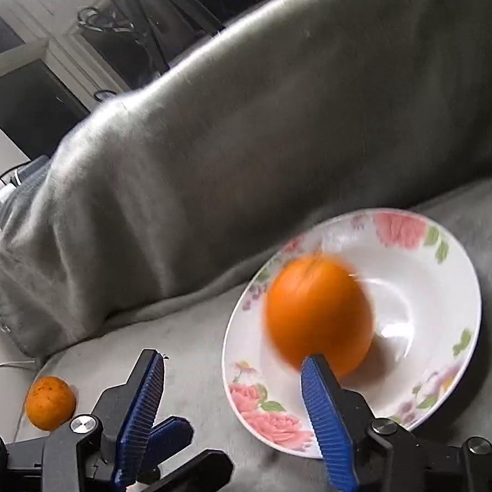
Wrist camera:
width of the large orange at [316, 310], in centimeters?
Somewhere near 5.6 centimeters.
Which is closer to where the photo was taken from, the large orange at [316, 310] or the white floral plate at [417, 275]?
The large orange is nearer.
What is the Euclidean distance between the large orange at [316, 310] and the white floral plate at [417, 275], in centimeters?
9.1 centimeters or so.
